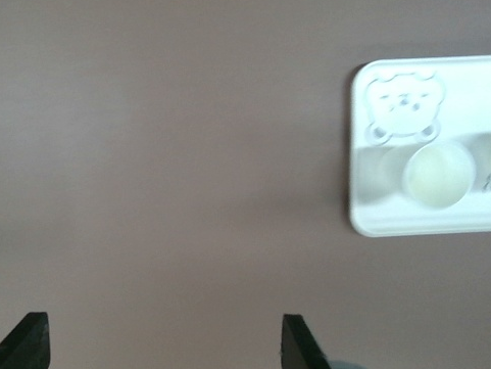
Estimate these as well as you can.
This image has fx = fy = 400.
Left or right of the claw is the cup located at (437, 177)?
Right
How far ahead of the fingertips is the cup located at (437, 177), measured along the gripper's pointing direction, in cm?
32.1 cm
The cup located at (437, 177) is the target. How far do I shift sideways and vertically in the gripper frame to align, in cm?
Right 31.2 cm, then up 4.4 cm
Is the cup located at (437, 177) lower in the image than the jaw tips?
No
